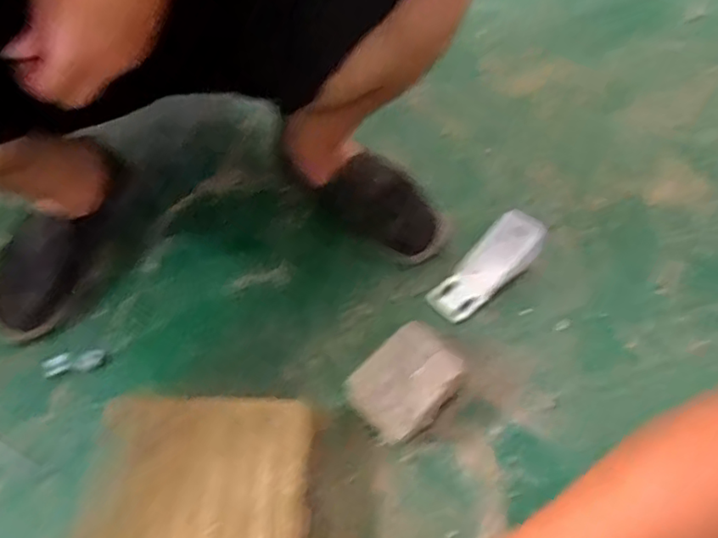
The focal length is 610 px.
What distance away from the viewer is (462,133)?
821 millimetres

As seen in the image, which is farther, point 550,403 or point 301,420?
point 550,403

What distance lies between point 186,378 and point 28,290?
205 mm

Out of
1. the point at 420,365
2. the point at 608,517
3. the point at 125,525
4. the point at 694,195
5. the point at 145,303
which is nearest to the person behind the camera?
the point at 608,517

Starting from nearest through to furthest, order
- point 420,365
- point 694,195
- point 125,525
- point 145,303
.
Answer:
point 125,525, point 420,365, point 145,303, point 694,195

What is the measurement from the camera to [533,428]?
62.9 cm

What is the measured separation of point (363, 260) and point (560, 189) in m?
0.28

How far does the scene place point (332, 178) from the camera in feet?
2.41

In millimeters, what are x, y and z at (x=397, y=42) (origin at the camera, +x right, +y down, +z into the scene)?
(30, -179, 483)

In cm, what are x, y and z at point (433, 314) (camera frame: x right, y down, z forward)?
(8.4, 5.2, 69.6)

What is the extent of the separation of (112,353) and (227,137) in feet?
1.05

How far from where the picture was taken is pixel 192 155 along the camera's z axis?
0.83 meters

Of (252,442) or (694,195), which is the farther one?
(694,195)

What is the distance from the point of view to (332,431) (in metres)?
0.62

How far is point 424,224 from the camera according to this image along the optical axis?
733 mm

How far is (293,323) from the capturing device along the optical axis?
68.7 centimetres

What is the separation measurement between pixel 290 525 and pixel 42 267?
1.326 feet

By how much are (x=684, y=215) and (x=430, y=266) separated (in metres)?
0.32

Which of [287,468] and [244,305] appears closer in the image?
[287,468]

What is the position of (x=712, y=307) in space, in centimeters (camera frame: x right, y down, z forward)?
(39.4, 4.3, 68.4)

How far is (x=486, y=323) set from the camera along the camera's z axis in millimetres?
682

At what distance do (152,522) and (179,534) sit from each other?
2.7 centimetres

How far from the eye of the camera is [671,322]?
68.7 centimetres
